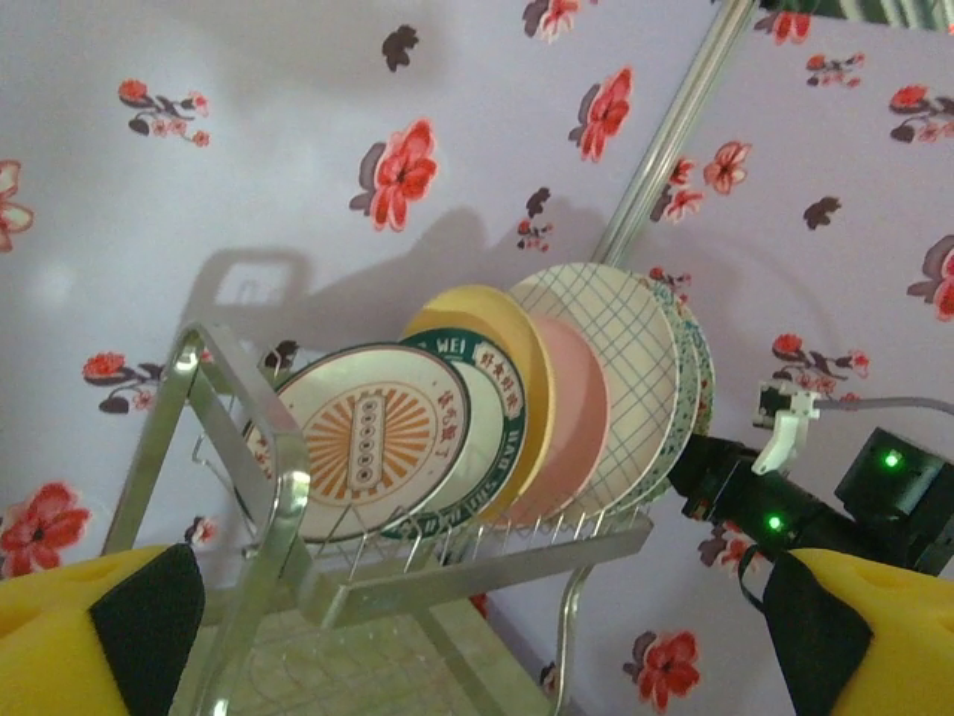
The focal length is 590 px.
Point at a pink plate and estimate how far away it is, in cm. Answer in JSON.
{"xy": [582, 428], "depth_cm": 49.6}
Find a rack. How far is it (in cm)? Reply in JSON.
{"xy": [376, 589], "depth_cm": 32.0}
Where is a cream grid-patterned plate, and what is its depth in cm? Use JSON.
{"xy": [601, 299], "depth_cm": 55.0}
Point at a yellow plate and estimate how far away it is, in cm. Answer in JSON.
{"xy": [482, 309], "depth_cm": 49.4}
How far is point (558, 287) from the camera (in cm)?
58.5
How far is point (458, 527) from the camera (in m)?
0.417
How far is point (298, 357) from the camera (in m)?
0.638
